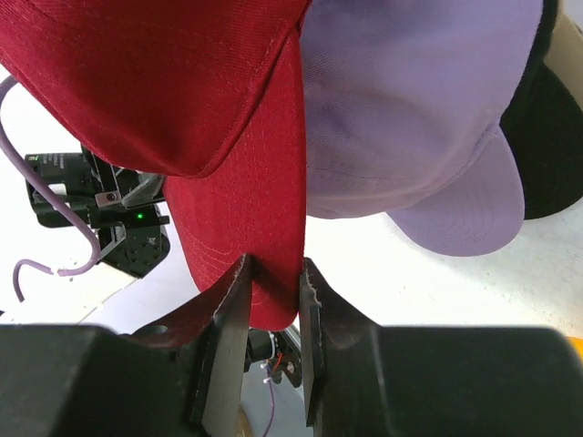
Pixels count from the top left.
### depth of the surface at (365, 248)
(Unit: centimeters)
44.8

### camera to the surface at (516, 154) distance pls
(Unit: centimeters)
17.8

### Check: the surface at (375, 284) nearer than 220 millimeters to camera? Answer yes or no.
No

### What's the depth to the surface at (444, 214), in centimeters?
21.8

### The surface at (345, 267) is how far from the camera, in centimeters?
48.8

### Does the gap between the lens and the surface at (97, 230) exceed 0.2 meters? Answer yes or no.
Yes

